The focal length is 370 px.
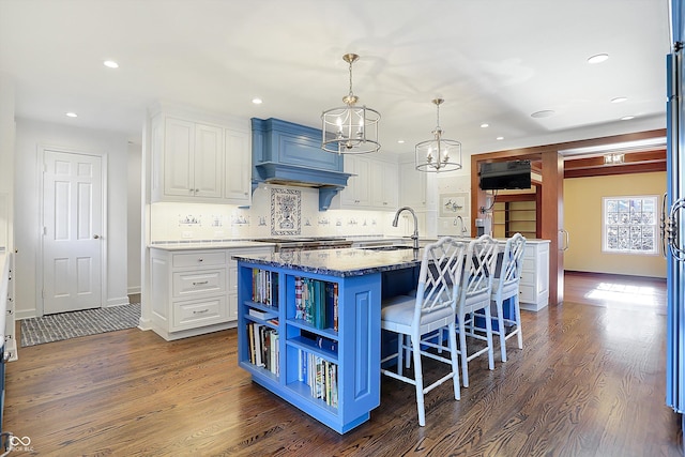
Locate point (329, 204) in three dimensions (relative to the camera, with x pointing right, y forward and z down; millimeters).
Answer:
(-206, 5676, -363)

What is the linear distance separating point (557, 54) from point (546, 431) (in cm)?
261

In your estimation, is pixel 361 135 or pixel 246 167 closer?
pixel 361 135

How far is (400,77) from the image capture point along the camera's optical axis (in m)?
3.20

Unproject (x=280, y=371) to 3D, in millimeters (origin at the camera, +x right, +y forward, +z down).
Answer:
(-378, 2256, 880)

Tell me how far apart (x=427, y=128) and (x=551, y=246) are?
7.94ft

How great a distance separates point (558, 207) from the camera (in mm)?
5168

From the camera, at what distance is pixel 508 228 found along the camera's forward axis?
9.44 meters

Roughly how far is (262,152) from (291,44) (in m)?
2.07

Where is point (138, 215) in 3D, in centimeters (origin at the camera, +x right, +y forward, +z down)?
(-320, 578, -20)

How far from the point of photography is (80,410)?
217cm

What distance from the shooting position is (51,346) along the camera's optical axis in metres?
3.30

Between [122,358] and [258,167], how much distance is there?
2486mm

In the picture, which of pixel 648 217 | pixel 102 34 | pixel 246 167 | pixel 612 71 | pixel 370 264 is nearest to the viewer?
pixel 370 264

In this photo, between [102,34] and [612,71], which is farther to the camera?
[612,71]

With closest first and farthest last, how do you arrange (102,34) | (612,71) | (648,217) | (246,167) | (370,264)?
(370,264) < (102,34) < (612,71) < (246,167) < (648,217)

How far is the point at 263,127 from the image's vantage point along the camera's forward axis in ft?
14.9

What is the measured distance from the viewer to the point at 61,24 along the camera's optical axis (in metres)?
2.33

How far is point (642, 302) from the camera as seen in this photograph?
525 cm

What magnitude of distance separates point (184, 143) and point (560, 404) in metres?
3.97

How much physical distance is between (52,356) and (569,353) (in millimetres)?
4328

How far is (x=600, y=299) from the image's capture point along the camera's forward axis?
547 cm

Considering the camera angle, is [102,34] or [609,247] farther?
[609,247]
